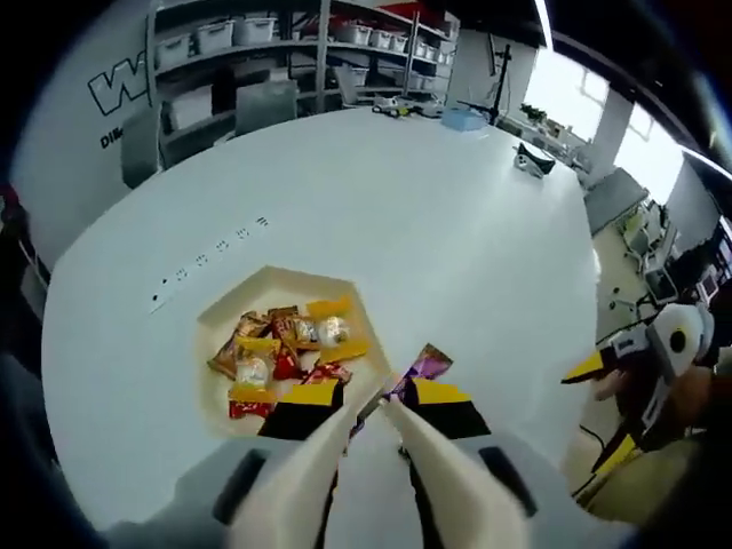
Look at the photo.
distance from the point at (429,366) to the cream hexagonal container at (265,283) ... 21.0 centimeters
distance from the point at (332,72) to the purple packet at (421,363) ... 271.7 centimeters
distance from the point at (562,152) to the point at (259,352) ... 335.9 centimeters
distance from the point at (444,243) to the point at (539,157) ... 78.0 centimeters
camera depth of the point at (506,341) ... 27.0 centimeters
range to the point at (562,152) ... 194.5 centimeters
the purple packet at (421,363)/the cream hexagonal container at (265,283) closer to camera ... the purple packet
